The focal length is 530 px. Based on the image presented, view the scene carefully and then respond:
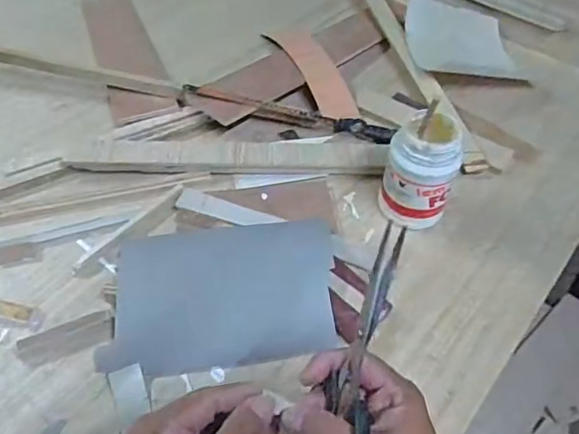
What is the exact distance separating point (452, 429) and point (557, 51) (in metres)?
0.596

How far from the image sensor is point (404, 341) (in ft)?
1.820

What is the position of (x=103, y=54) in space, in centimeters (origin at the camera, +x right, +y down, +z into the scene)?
(-30.7, -26.8, 85.6)

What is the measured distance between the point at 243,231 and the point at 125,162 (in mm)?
186

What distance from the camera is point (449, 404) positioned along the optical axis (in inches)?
20.58

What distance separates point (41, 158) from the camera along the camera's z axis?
2.241 feet

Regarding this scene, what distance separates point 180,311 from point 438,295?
279 mm

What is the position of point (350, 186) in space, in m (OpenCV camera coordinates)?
(0.078, -0.040, 0.681)

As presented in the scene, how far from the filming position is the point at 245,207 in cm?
64.0

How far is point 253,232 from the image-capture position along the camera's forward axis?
598 mm

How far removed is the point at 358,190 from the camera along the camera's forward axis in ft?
2.231

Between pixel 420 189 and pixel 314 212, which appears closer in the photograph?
pixel 420 189

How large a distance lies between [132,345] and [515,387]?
106.6cm

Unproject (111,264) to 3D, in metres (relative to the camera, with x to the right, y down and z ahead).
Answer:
(-0.197, 0.052, 0.587)

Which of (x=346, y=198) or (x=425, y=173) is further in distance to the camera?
(x=346, y=198)

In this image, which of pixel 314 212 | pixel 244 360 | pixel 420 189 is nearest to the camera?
pixel 244 360

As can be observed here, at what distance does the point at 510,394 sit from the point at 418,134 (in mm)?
959

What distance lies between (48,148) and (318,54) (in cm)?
41.2

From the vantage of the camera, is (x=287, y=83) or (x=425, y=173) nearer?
(x=425, y=173)

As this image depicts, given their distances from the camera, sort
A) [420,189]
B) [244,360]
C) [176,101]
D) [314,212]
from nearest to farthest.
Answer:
[244,360] < [420,189] < [314,212] < [176,101]

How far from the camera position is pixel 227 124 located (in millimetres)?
689

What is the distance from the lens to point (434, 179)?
22.81 inches

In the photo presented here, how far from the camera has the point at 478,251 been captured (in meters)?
0.632
